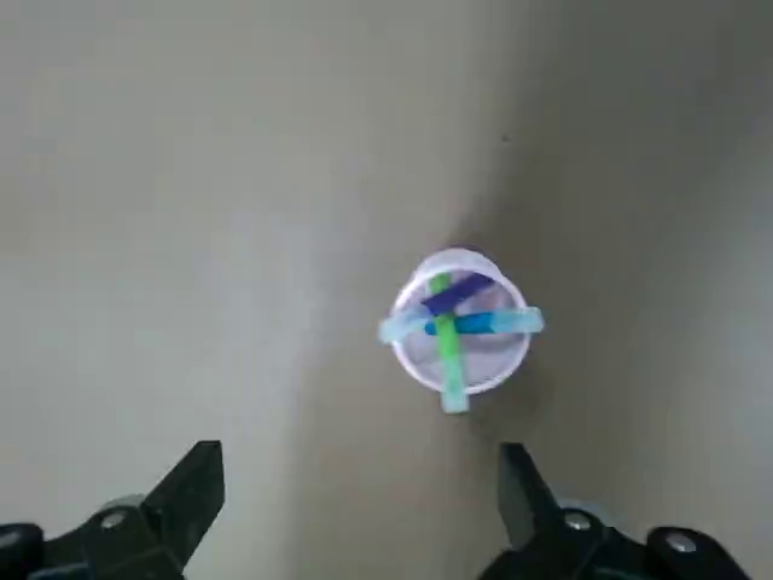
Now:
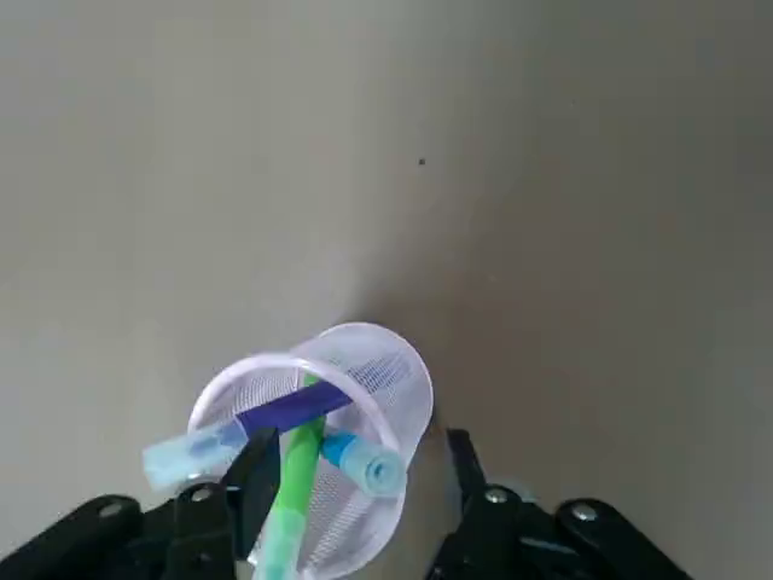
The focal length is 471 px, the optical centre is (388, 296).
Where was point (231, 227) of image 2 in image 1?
[360, 185]
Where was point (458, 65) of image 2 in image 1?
[532, 72]
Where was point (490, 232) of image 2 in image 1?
[550, 188]
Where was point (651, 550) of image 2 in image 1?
on the gripper
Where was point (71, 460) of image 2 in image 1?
[224, 365]
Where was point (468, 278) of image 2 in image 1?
[534, 219]
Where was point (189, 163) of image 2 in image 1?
[326, 137]
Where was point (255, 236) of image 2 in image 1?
[379, 191]
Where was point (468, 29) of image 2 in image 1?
[540, 47]
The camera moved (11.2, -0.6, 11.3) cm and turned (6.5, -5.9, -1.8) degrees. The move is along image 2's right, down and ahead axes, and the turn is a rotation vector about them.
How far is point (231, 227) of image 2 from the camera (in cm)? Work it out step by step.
Match in image 1: (360, 185)
Lens distortion: small
Without the rotation = (360, 185) rotated by (-6.5, 5.9, 1.8) degrees = (411, 240)
Parallax in x = 411 - 231 = 180 px
Pixels from centre = 411 - 388 = 23 px
Depth = (focal length * move right - pixels from centre * move ahead) / parallax = (471 * 11.2 - 23 * 11.3) / 180 = (5275.2 - 259.9) / 180 = 5015.3 / 180 = 27.9 cm
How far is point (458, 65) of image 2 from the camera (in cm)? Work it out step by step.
Match in image 1: (532, 72)
Lens distortion: small
Without the rotation = (532, 72) rotated by (-6.5, 5.9, 1.8) degrees = (585, 133)
Parallax in x = 585 - 458 = 127 px
Pixels from centre = 585 - 388 = 197 px
Depth = (focal length * move right - pixels from centre * move ahead) / parallax = (471 * 11.2 - 197 * 11.3) / 127 = (5275.2 - 2226.1) / 127 = 3049.1 / 127 = 24.0 cm
